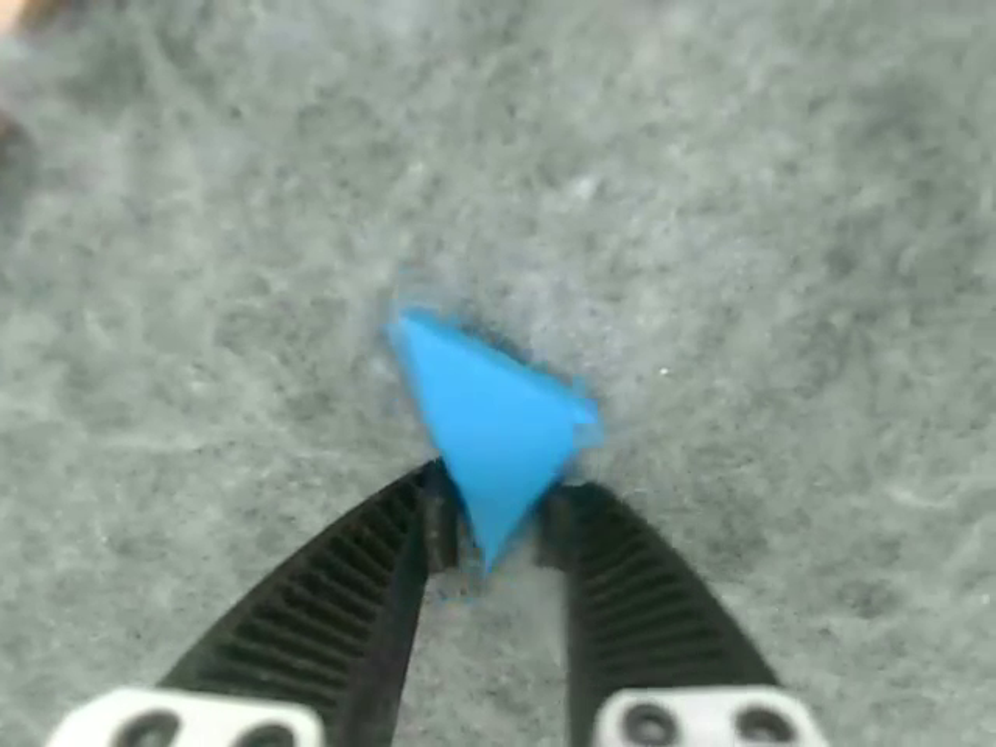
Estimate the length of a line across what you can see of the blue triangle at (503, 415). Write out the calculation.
Physical size ≈ 2.5 cm
Opposite edges: (434, 445), (577, 384)
Size in pixels = √((577 - 434)² + (445 - 384)²) = 155 px
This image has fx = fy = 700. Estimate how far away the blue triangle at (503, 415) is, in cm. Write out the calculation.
Distance from the camera = focal length · physical size / size in pixels = 700 · 2.5 / 155 = 11.3 cm
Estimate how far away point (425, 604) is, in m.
0.127
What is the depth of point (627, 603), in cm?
9.5
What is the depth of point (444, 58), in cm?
9.1
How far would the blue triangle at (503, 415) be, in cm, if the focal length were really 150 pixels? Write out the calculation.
Distance from the camera = focal length · physical size / size in pixels = 150 · 2.5 / 155 = 2.4 cm
